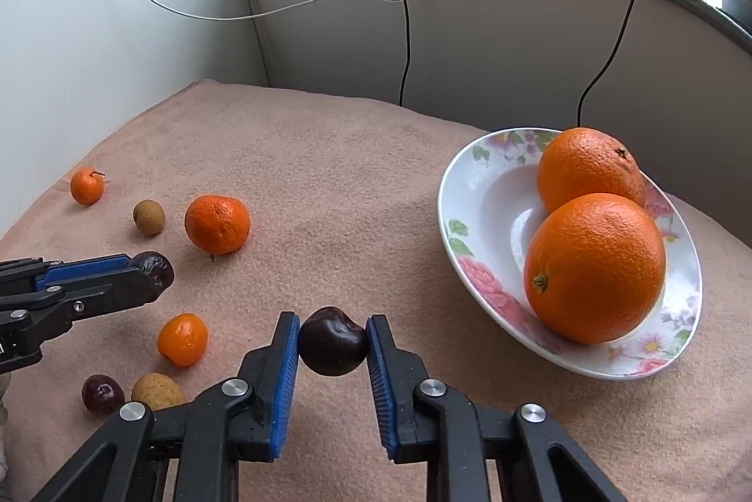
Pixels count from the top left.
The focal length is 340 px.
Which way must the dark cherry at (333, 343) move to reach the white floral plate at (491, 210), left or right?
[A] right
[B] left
A
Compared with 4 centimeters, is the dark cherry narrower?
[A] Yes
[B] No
A
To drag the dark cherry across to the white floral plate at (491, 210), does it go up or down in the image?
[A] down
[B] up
B
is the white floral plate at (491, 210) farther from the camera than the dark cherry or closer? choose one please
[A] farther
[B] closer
A
